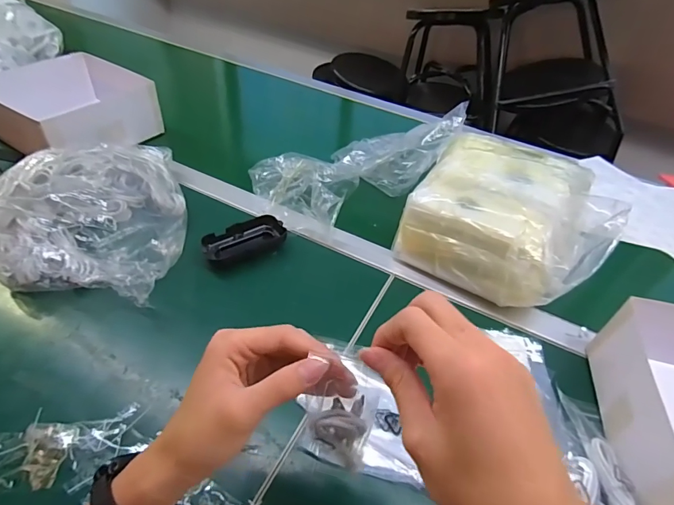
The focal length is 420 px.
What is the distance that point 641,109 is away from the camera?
1618mm

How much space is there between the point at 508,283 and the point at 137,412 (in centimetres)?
42.0

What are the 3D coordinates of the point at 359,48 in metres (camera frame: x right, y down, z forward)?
(0.132, -1.168, 2.386)

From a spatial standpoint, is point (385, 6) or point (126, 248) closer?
point (126, 248)

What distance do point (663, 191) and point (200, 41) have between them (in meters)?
2.164

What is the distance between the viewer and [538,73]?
4.941 ft

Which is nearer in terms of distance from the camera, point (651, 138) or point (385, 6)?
point (651, 138)

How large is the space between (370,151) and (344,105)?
1522 millimetres

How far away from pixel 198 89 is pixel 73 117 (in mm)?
1832

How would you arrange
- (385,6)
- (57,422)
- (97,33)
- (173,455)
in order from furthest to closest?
(385,6), (97,33), (57,422), (173,455)

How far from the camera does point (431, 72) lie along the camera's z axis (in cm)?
161.5

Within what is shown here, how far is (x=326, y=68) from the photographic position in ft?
5.389

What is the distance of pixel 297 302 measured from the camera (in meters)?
0.539

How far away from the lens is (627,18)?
5.036 feet

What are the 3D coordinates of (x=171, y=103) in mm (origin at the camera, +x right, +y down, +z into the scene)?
(-910, -821, 2297)

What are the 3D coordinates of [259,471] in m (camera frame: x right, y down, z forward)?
(-0.070, 0.198, 0.377)

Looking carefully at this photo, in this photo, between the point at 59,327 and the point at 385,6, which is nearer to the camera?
the point at 59,327

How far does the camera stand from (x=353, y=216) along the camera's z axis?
2.514ft

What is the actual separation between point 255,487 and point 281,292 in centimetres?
23.3

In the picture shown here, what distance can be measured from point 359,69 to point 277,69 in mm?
902

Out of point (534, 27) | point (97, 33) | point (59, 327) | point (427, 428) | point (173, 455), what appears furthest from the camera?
point (97, 33)

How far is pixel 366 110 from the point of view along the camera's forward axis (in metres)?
2.103

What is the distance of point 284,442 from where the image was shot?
1.308 ft
